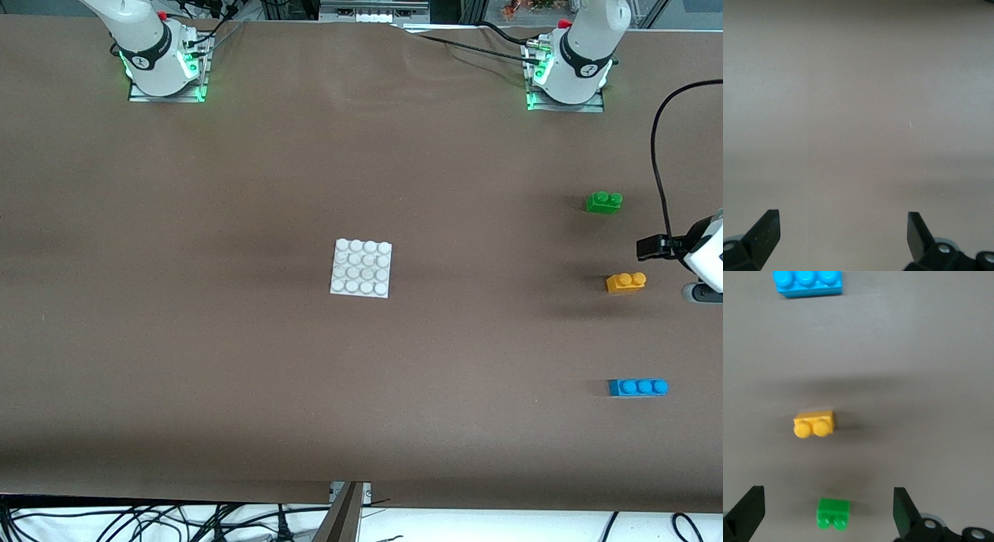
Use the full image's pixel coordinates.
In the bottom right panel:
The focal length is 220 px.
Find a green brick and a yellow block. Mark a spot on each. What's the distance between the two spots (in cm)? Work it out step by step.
Green brick: pixel (833, 514), depth: about 42.2 cm
Yellow block: pixel (814, 425), depth: about 36.4 cm
Offset in the image plane: about 18.0 cm
Depth offset = 42.2 - 36.4 = 5.8 cm
Distance = sqrt(offset in the image plane^2 + depth offset^2) = sqrt(18.0^2 + 5.8^2) = 18.9 cm
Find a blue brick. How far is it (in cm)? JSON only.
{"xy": [808, 282], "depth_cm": 29.8}
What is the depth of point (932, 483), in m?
0.436
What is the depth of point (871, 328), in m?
0.359
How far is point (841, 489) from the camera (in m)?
0.449
